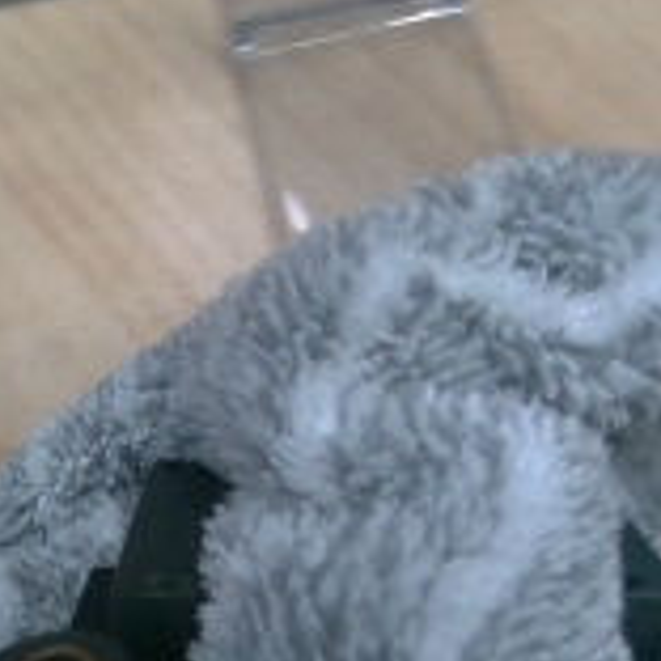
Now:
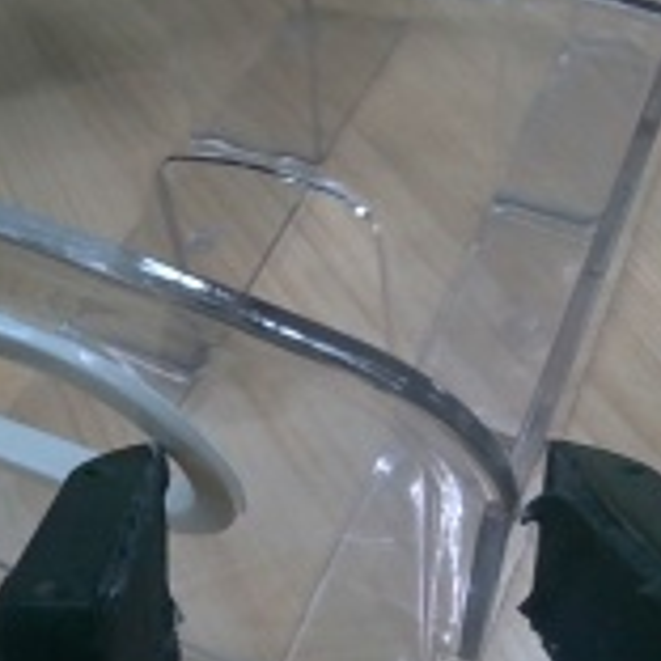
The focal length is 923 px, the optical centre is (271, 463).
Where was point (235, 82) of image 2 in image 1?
out of view
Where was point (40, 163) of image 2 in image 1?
out of view
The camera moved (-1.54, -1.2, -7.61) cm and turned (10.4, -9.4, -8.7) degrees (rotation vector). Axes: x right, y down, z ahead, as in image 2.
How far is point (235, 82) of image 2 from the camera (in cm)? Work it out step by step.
Match in image 1: out of view, so can't triangulate
Depth by eye: about 32.0 cm
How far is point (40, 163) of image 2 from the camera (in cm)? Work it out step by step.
Match in image 1: out of view, so can't triangulate
Depth by eye: about 31.4 cm
